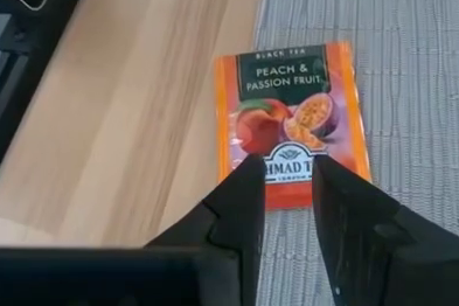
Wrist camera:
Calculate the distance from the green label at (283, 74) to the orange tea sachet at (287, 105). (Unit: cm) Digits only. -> 1.7
